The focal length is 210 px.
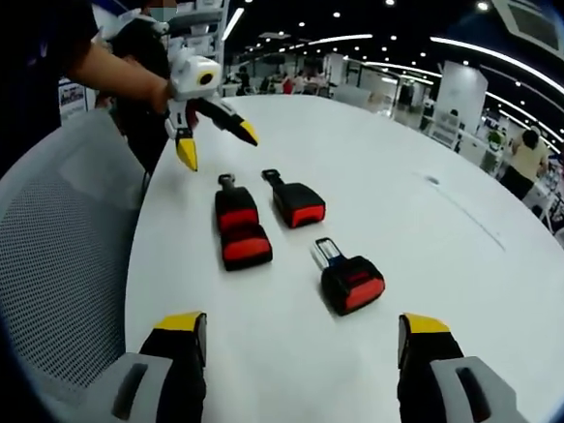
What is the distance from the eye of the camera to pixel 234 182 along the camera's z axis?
34.3 cm

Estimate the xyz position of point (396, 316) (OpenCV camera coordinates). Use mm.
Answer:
(110, 102, 158)

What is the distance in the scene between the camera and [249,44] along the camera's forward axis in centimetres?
445.8

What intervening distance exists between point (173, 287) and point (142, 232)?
11.4 cm

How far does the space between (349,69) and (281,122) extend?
18.603ft

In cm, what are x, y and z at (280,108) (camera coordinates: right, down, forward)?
(-1.6, -51.1, 93.5)

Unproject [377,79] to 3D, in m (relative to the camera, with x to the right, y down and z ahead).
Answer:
(2.552, -3.654, 4.341)

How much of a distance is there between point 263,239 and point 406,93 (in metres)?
5.830

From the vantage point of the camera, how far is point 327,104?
1186 mm

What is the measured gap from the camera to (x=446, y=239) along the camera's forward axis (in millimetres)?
241

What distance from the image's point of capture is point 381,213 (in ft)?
0.941

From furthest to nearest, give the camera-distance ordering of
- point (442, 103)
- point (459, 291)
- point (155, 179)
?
point (442, 103) > point (155, 179) > point (459, 291)

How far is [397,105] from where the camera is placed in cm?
426.0

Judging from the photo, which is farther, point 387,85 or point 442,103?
point 387,85

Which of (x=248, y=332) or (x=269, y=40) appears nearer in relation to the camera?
(x=248, y=332)

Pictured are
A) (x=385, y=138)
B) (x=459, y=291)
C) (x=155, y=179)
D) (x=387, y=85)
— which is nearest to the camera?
(x=459, y=291)

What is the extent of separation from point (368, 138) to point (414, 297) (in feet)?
1.844

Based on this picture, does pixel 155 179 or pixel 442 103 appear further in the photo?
pixel 442 103

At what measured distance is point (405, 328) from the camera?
72mm

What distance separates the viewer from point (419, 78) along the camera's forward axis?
3573 mm

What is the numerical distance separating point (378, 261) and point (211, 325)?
7.46 inches

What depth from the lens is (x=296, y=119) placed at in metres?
0.738

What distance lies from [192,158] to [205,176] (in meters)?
0.114
